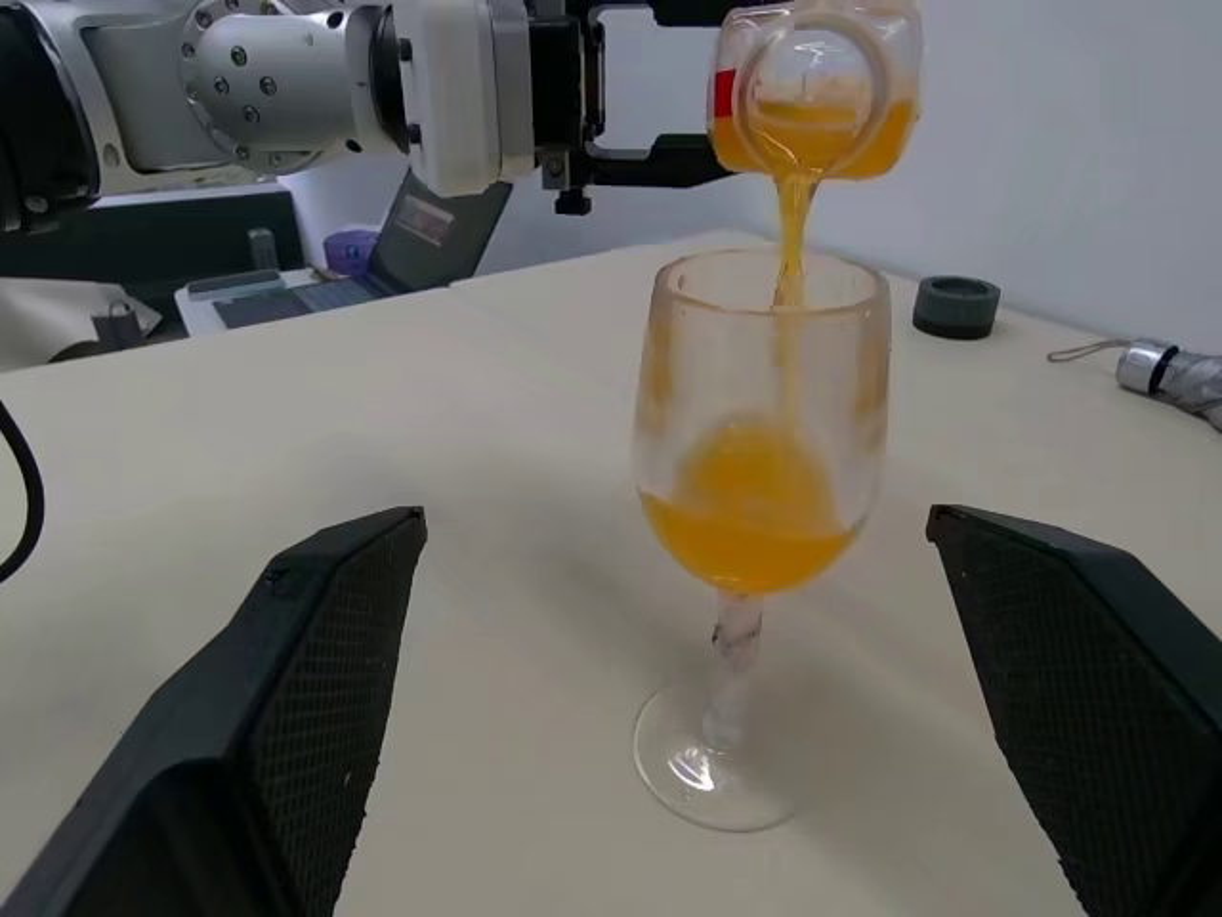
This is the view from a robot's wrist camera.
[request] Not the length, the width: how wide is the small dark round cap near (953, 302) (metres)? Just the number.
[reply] 0.063
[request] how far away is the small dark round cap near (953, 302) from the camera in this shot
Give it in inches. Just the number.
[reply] 24.3
